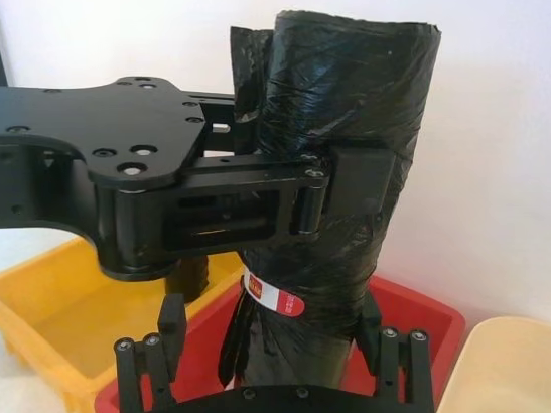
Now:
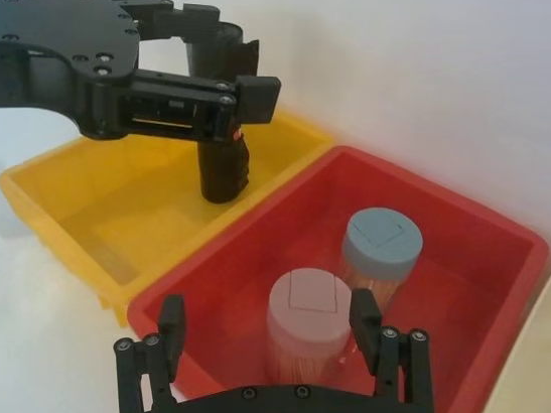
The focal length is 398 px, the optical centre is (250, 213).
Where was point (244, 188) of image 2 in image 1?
[205, 288]
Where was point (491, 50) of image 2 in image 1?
hidden
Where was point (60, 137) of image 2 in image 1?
[33, 250]
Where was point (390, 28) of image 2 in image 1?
hidden
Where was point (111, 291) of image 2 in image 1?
[79, 385]
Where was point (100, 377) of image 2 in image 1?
out of view
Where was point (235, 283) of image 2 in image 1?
[197, 375]
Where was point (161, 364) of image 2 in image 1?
on the gripper
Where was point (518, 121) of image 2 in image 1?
[422, 218]
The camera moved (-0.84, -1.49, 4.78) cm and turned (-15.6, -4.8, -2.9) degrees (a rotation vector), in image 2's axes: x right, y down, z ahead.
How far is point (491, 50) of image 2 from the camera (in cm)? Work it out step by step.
In image 1: hidden, so can't triangulate
Estimated depth ~ 27.6 cm
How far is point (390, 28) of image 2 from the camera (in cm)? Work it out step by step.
In image 1: hidden, so can't triangulate
Estimated depth ~ 31.9 cm
